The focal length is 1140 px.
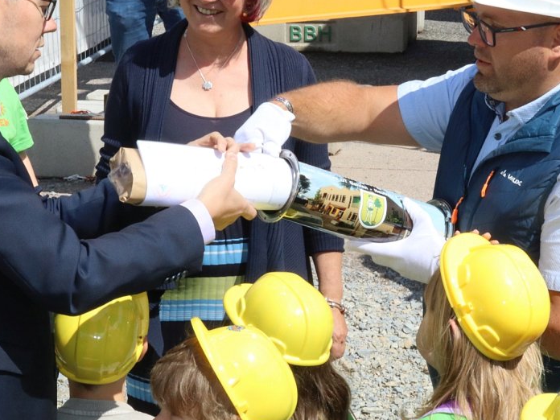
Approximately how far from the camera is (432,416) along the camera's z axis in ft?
7.80

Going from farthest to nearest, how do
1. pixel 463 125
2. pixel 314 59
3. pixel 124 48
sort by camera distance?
pixel 314 59
pixel 124 48
pixel 463 125

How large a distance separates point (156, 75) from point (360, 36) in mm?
6848

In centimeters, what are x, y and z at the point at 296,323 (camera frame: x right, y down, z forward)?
(4, 25, 257)

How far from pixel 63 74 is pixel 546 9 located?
485 cm

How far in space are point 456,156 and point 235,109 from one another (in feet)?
2.55

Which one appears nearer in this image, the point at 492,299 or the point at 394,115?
the point at 492,299

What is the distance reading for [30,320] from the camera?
90.7 inches

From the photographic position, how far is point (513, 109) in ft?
8.65

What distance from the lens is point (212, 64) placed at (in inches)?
132

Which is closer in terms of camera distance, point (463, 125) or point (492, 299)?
point (492, 299)

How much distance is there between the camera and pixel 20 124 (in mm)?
3967

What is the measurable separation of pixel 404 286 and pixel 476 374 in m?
3.06

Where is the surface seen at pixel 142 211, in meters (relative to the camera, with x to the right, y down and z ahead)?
(-0.35, 0.00, 2.88)

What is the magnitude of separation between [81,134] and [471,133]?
4.23 m

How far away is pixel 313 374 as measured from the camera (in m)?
2.70

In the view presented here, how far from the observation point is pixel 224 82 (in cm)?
334

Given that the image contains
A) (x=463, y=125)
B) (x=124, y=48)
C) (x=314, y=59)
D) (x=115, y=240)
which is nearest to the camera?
(x=115, y=240)

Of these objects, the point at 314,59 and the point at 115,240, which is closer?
the point at 115,240

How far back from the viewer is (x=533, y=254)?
2.56 m

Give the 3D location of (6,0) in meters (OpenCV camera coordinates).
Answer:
(-0.54, -0.41, 2.23)

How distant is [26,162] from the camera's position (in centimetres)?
388

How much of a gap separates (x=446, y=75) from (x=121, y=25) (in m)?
3.66
